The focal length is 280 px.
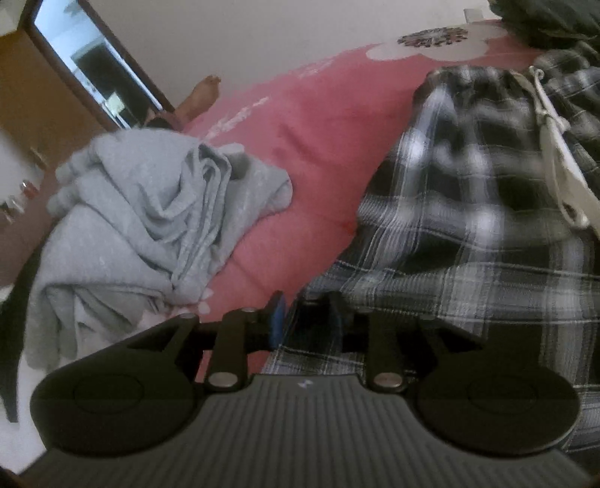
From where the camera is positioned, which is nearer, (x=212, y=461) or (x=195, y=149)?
(x=212, y=461)

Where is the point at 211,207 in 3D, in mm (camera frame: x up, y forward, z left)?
(27, 234, 81)

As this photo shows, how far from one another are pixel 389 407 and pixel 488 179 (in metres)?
0.16

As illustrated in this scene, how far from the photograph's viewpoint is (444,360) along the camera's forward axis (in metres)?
0.06

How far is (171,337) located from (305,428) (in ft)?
0.18

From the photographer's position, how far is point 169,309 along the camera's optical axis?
0.21 m

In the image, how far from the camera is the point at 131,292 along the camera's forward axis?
0.535ft

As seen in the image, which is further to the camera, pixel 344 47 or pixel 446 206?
pixel 344 47

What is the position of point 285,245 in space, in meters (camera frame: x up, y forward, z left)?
(-0.006, 0.212, 0.014)

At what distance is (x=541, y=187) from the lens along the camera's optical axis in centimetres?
12.5

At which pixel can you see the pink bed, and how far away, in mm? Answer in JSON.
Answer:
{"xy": [319, 124], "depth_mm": 299}

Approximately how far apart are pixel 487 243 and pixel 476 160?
0.215 ft

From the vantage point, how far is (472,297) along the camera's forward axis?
0.380 ft

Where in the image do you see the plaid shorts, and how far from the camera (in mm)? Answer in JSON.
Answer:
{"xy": [468, 210], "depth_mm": 145}

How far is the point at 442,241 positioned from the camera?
0.460 feet

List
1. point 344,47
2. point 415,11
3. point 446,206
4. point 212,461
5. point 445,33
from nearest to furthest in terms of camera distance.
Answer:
point 212,461, point 446,206, point 445,33, point 415,11, point 344,47

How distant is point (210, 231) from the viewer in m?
0.23

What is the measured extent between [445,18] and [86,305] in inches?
53.42

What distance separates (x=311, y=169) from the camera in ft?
0.83
